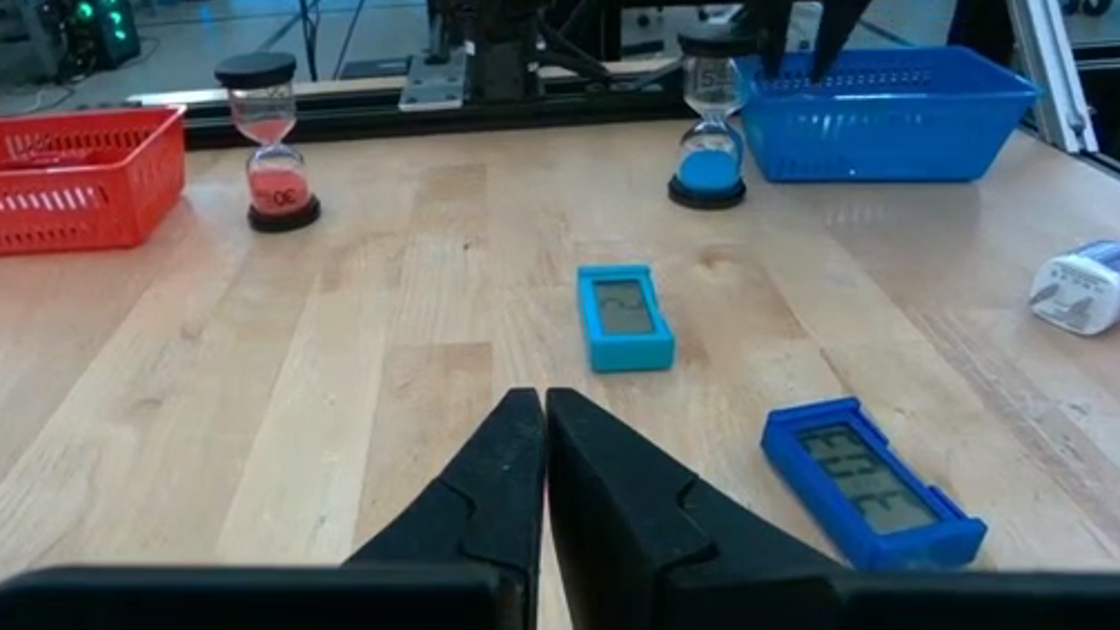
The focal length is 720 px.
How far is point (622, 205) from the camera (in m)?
0.439
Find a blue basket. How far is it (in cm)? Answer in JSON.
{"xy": [911, 112], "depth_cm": 40.5}
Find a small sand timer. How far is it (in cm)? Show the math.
Pixel: (257, 74)
Edges: (253, 55), (283, 230)
Apparent size = sqrt((283 - 253)**2 + (230 - 55)**2) = 178 px
Real size ~ 10.3 cm
Distance from the camera = focal length * real size / apparent size = 720 * 10.3 / 178 = 41.7 cm
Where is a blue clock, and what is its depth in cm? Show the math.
Pixel: (624, 323)
Edges: (584, 322), (660, 314)
Apparent size = sqrt((660 - 584)**2 + (322 - 314)**2) = 76 px
Real size ~ 3.3 cm
Distance from the camera = focal length * real size / apparent size = 720 * 3.3 / 76 = 31.3 cm
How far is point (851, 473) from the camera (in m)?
0.234
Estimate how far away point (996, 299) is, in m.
0.329
